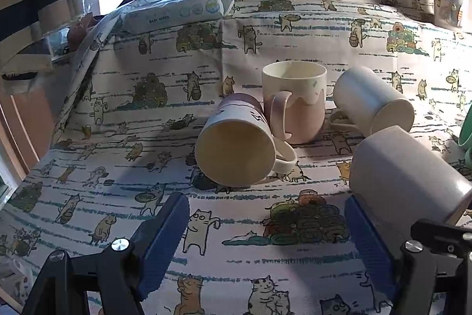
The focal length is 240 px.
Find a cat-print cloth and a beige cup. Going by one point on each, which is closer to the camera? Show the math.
Cat-print cloth: at (266, 291), depth: about 15.3 cm
Beige cup: at (293, 86), depth: about 27.0 cm
Depths: 15.3 < 27.0
Closer to the camera: cat-print cloth
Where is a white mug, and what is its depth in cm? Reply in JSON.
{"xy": [366, 101], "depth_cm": 28.5}
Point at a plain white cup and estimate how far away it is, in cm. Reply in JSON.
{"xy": [405, 183], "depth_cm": 16.3}
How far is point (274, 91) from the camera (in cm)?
28.1
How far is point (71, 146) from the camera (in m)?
0.342
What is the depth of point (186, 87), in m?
0.427
